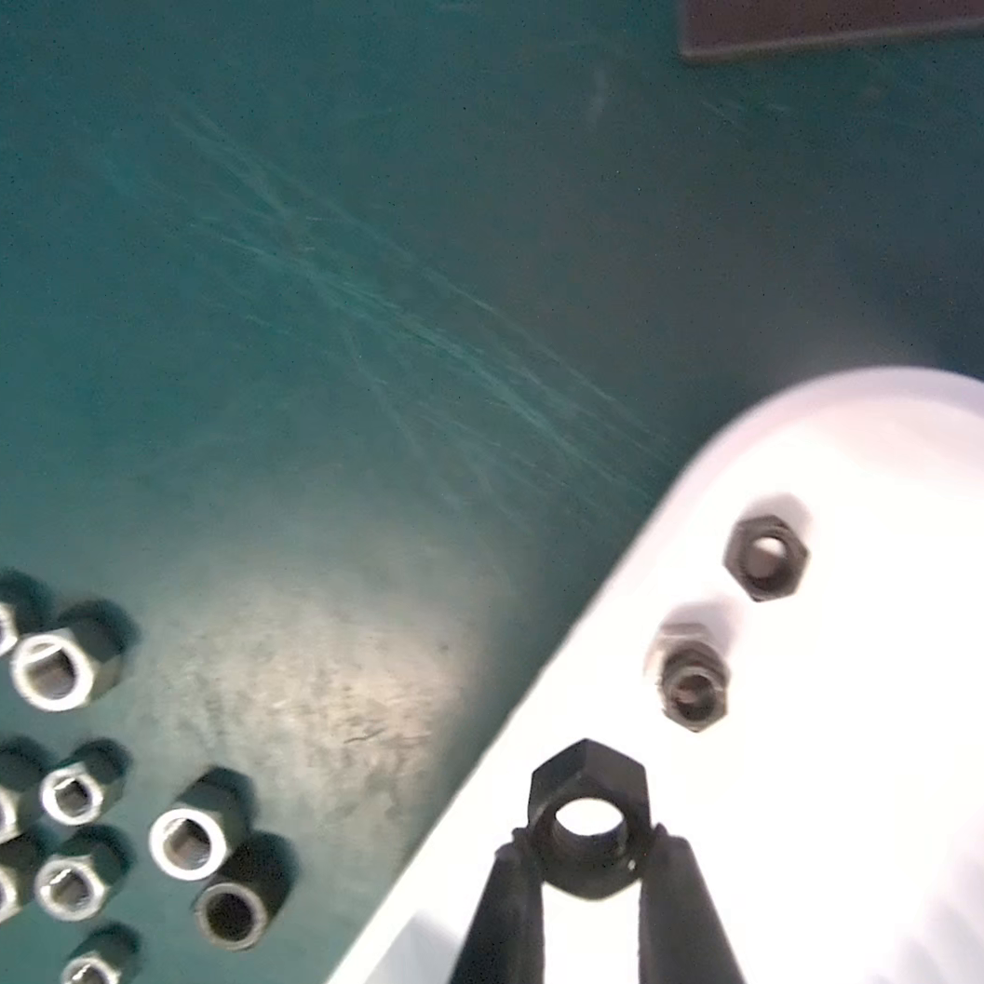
**30 mm wide hole, the black nut at [588, 863] pass or not**
yes

**Find the distance between the black nut at [588, 863] and the camera. [mm]**
Measured from the camera, the black nut at [588, 863] is 94 mm away.

